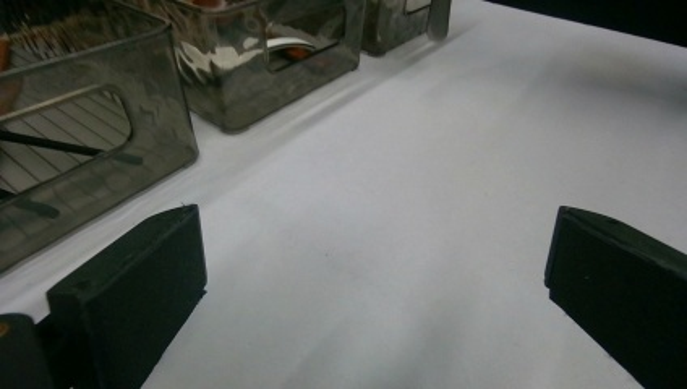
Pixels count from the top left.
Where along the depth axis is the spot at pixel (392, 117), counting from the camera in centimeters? 26.2
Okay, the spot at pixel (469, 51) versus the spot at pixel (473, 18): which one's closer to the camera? spot at pixel (469, 51)
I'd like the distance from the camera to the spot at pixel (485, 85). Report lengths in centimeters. 31.2
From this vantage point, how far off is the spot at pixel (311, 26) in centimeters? 29.2
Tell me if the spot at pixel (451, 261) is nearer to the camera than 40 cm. yes
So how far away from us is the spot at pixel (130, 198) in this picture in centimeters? 18.5
